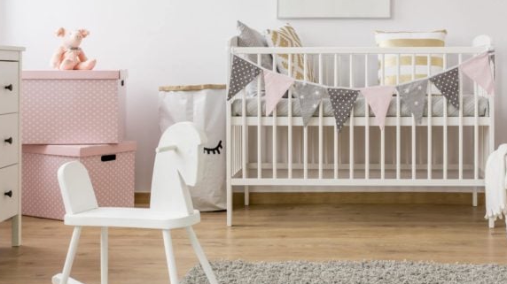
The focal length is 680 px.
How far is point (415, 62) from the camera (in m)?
3.055
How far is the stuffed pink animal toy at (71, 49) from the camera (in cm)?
299.2
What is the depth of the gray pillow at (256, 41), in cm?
293.2
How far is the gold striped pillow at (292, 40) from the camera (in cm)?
304.9
